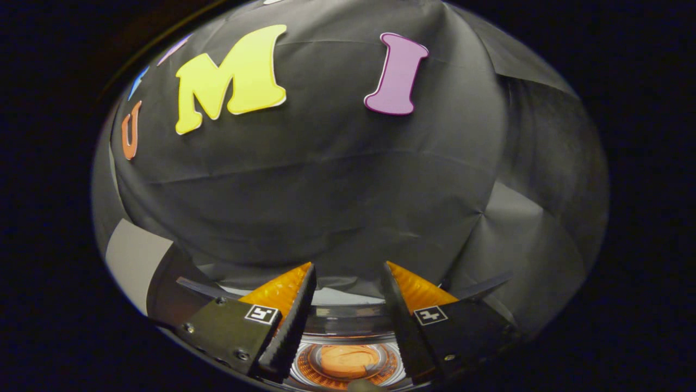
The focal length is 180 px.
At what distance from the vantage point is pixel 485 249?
16.29 inches

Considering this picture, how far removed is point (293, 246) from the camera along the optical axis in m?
0.523

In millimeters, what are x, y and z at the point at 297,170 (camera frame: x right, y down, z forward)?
(-143, -81, 434)

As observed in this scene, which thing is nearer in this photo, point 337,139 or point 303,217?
point 337,139

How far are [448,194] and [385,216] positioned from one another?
8.11 inches

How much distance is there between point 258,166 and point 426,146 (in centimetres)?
44.9

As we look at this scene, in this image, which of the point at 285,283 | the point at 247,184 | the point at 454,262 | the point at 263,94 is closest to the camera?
the point at 285,283

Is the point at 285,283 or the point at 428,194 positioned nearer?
the point at 285,283

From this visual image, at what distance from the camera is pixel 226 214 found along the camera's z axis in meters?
0.457

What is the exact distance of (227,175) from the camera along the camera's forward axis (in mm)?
406

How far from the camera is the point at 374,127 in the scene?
0.394 meters

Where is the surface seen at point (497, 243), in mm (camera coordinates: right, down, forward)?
(437, 158, 371)

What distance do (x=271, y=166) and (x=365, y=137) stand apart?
0.255 m

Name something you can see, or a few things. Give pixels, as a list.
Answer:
- washing machine [348,326]

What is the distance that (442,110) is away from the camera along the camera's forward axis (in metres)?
0.357

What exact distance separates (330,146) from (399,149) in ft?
0.581

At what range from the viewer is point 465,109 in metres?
0.335

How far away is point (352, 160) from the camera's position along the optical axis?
0.436 metres
